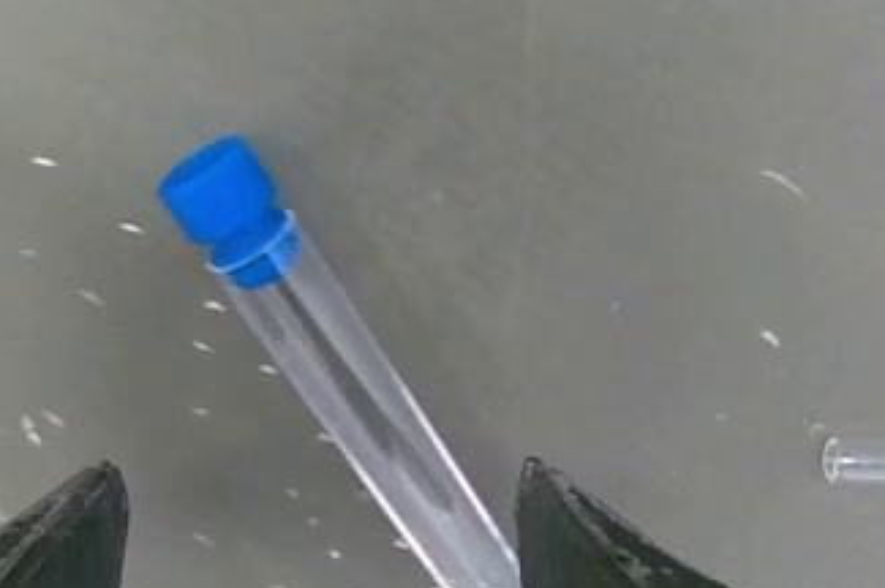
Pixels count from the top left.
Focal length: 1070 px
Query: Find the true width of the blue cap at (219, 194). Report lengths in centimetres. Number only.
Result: 1.2
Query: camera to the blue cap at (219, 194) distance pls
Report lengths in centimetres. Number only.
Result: 13.1
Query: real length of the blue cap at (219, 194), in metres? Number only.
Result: 0.019
